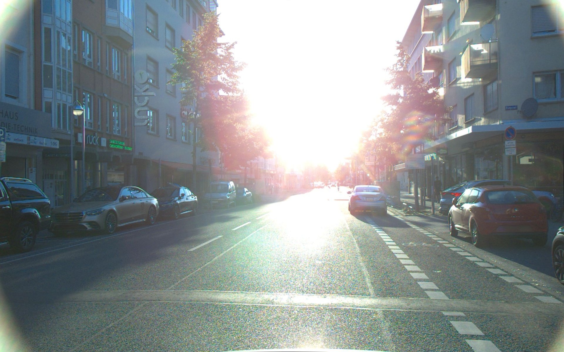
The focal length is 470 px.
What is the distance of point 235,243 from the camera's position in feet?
42.9

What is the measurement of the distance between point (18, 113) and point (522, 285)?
613 inches

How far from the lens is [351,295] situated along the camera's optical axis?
6.80m

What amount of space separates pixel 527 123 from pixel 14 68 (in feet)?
73.6

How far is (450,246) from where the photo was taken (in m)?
12.8

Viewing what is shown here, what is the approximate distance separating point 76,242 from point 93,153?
875 centimetres

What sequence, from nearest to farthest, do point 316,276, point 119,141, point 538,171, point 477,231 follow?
point 316,276 < point 477,231 < point 119,141 < point 538,171

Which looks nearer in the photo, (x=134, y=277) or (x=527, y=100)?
(x=134, y=277)

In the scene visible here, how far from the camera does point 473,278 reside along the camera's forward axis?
8345mm

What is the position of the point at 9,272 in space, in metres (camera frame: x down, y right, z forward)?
(1.93, -5.62, 9.61)

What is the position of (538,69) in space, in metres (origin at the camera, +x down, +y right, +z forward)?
(-4.78, 12.12, 22.80)

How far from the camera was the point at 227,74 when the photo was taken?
1120 inches

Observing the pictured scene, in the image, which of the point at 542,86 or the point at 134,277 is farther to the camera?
the point at 542,86

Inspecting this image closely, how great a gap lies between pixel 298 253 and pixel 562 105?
697 inches

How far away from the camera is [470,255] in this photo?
1108 cm

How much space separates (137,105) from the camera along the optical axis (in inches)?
1079

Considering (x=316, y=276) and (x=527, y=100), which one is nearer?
(x=316, y=276)

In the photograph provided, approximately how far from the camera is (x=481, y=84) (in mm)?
26861

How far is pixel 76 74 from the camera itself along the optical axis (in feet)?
70.7

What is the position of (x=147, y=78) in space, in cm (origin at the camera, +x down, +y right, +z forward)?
(-525, -806, 2747)

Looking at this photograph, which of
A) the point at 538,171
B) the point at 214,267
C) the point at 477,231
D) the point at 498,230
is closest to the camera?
the point at 214,267

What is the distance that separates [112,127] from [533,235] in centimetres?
2067

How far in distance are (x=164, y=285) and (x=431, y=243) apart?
8.23 meters
